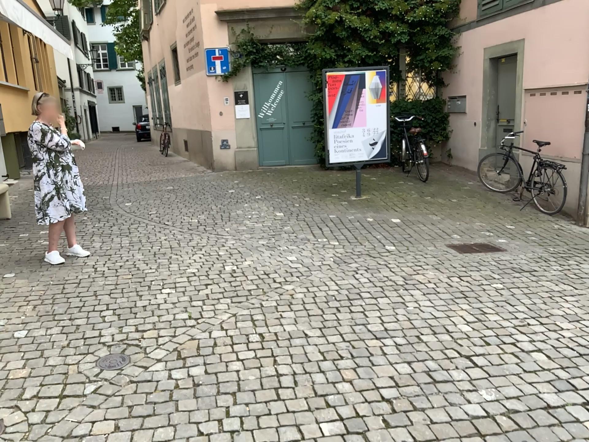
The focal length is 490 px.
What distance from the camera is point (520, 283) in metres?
4.24

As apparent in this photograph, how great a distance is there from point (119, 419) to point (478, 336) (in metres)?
2.23

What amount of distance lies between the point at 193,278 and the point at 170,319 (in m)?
0.87

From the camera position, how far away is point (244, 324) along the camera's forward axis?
11.2 ft

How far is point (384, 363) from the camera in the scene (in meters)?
2.86

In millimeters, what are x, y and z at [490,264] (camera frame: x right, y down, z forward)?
(1924, 417, 4719)

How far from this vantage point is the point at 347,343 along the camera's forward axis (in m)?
3.12

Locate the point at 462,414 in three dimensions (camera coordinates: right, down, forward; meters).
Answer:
(0.84, 0.94, 2.39)

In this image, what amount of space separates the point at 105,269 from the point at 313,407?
111 inches

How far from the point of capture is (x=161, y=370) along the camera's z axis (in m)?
2.80

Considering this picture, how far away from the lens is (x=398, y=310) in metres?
3.62

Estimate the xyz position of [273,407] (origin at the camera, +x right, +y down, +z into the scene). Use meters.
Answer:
(-0.08, 0.92, 2.44)

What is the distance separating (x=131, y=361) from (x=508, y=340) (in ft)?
7.73

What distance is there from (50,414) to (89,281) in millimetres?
1976

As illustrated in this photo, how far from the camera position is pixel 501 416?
2.38m

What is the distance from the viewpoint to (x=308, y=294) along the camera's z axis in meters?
3.95

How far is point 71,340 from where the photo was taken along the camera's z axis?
3150mm
